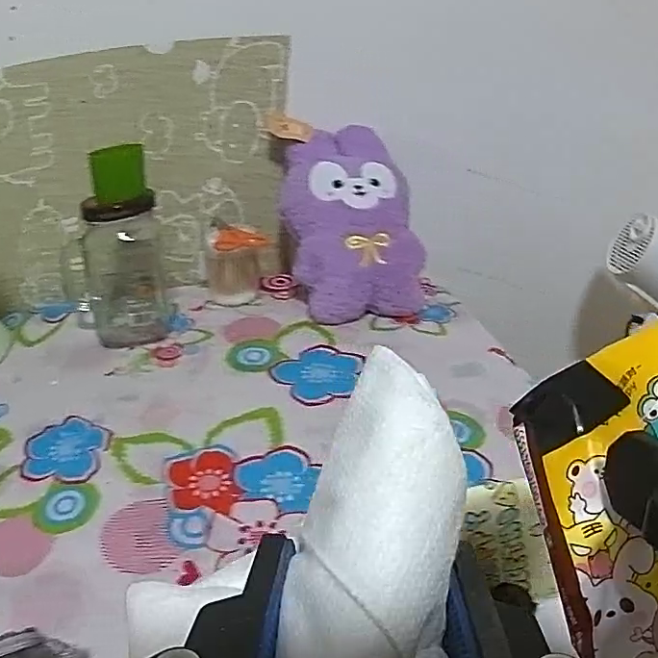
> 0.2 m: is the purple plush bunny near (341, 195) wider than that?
no
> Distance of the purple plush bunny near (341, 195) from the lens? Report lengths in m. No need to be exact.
0.57 m
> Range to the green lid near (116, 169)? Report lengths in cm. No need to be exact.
46 cm
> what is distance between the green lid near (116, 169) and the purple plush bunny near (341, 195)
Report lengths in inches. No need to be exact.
9 in
